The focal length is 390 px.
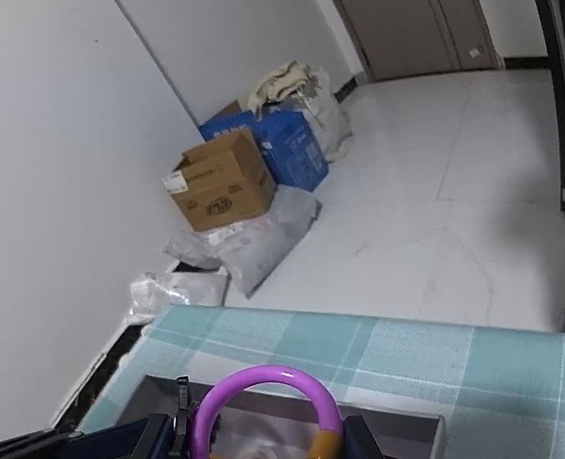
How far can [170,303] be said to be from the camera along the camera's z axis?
1.03 m

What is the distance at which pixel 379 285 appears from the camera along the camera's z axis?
89.4 cm

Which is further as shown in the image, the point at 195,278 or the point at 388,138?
the point at 388,138

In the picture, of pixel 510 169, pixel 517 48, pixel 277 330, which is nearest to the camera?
pixel 277 330

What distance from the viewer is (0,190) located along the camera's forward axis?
0.80 metres

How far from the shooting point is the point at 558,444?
0.445 feet

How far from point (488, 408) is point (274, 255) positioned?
933mm

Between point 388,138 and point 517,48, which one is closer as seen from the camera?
point 388,138

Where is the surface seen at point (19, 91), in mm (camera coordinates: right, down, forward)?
(-686, -426, 829)

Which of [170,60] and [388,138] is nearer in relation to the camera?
[170,60]

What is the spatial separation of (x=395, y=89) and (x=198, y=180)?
4.863 ft

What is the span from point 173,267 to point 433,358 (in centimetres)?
109.9

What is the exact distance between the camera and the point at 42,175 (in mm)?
892

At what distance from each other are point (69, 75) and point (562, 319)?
1.35 meters

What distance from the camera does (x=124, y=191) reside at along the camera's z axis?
1.09 metres

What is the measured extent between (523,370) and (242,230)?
96.3 cm

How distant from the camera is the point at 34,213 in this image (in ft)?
2.86

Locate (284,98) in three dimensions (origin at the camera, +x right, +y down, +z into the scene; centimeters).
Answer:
(1.0, -47.8, 134.7)

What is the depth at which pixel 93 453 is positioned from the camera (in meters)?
0.14

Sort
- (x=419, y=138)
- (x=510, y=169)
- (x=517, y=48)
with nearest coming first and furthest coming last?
(x=510, y=169) < (x=419, y=138) < (x=517, y=48)

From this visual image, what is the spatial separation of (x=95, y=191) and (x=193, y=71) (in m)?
0.61

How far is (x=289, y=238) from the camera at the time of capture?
113.9 cm

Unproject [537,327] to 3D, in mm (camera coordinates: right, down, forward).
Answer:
(500, 158, 618)
